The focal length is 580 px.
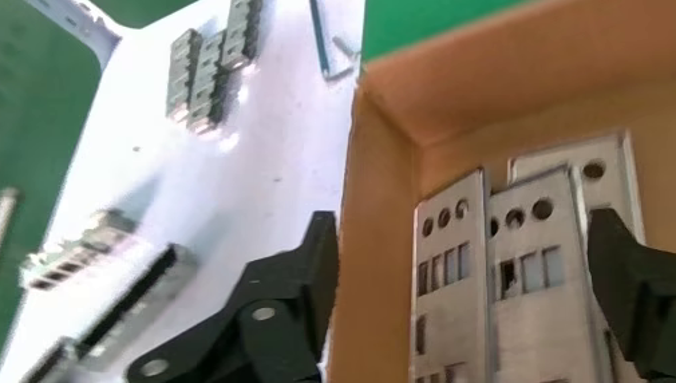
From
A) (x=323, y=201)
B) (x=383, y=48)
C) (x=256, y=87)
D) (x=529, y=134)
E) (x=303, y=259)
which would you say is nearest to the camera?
(x=303, y=259)

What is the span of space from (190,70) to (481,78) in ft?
1.50

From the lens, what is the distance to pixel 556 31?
0.639ft

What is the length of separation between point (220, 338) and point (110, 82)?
695 mm

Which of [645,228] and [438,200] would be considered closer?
[645,228]

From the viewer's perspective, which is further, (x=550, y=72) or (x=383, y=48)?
(x=383, y=48)

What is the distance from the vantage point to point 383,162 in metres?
0.24

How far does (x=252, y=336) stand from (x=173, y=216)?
18.27 inches

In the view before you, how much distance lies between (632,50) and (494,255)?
0.09 metres

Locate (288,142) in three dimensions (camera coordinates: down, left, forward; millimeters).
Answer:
(-41, 39, 506)

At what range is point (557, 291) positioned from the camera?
0.18 metres

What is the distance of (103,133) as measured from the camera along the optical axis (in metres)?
0.70

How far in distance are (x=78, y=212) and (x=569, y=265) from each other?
0.59 meters

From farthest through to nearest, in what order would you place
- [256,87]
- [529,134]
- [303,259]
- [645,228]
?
[256,87]
[529,134]
[645,228]
[303,259]

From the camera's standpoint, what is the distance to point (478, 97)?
0.749 feet

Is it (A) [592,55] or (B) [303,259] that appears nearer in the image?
(B) [303,259]

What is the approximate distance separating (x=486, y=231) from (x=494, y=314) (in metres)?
0.03

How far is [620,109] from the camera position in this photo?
0.683 feet

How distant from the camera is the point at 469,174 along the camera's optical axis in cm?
23.0

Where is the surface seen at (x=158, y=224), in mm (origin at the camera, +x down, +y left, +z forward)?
(31, 162, 566)

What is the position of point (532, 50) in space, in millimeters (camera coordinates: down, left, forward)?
(-51, -70, 203)

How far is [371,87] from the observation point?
23.6 cm

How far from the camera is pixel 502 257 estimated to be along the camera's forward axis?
0.20 metres
